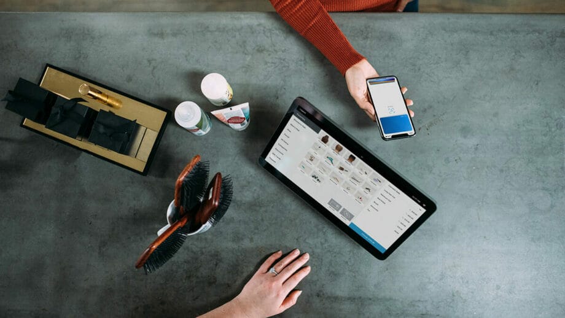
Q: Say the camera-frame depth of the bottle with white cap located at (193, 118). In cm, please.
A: Approximately 85.6cm
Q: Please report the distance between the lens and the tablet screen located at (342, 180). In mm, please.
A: Approximately 846mm
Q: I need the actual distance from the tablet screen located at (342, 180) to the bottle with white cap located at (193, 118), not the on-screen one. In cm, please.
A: Approximately 34.5cm
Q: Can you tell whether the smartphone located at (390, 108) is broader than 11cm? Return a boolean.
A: False
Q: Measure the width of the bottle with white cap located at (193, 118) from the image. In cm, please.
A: Approximately 5.5cm
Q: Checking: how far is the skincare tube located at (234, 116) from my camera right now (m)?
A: Approximately 0.881m
